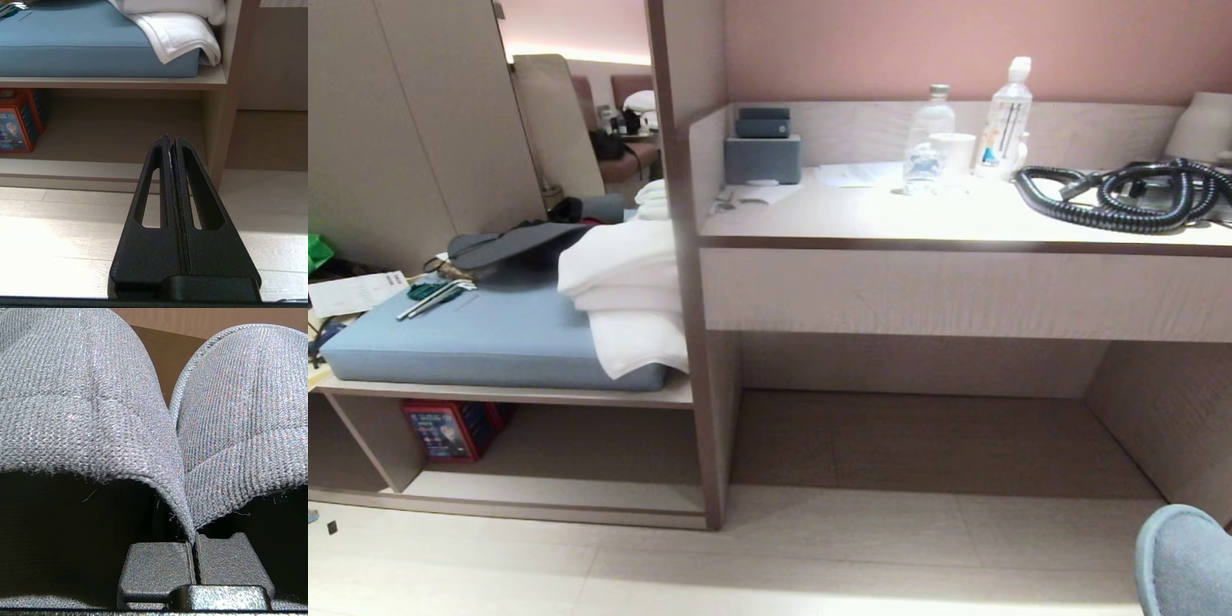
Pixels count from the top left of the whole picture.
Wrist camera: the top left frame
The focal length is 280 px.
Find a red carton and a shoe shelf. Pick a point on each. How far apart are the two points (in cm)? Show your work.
Red carton: pixel (11, 122), depth ≈ 94.1 cm
Shoe shelf: pixel (94, 168), depth ≈ 96.3 cm
Difference across the image ≈ 32.2 cm
Depth difference = 96.3 - 94.1 = 2.2 cm
Straight-line distance = sqrt(difference across the image^2 + depth difference^2) = sqrt(32.2^2 + 2.2^2) = 32.3 cm
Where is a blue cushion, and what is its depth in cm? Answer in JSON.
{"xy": [51, 47], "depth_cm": 67.4}
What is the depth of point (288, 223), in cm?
86.9
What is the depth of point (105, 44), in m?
0.667
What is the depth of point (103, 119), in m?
1.160
